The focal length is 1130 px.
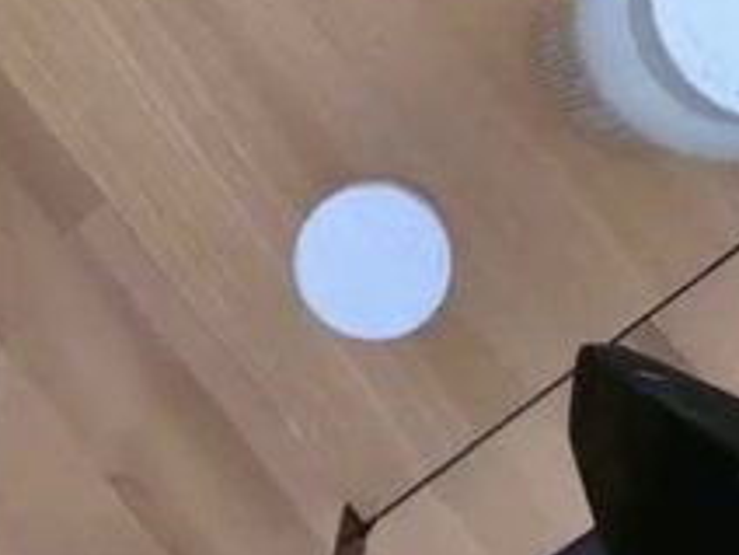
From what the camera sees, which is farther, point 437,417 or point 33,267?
point 33,267

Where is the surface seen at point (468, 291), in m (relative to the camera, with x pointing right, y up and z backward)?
(0.029, -0.004, -0.359)

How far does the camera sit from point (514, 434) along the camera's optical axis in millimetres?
408

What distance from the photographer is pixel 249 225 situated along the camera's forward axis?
1.177 feet

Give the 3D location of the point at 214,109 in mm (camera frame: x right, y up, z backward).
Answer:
(-50, 53, -355)

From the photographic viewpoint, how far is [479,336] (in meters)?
0.360

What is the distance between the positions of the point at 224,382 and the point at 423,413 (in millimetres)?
83

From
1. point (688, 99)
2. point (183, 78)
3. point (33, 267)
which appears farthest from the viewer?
point (33, 267)

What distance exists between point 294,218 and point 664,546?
0.269 metres

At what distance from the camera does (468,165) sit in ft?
1.163

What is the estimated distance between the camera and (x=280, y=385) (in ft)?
1.194

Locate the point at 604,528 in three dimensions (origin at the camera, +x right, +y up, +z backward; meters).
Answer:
(0.020, -0.022, -0.106)

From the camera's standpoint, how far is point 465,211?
0.356m

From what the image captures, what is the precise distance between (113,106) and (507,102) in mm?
124

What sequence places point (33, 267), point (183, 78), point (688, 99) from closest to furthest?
point (688, 99)
point (183, 78)
point (33, 267)

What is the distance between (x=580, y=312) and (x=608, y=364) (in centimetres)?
25.5

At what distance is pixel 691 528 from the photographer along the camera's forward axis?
0.304ft

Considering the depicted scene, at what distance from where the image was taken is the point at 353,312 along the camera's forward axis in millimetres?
281

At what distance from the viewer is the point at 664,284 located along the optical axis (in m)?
0.357

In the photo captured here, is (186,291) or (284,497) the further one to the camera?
(284,497)

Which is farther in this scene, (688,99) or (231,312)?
(231,312)

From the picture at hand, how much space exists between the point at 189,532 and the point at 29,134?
0.158 m

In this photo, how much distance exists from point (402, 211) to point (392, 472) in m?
0.116
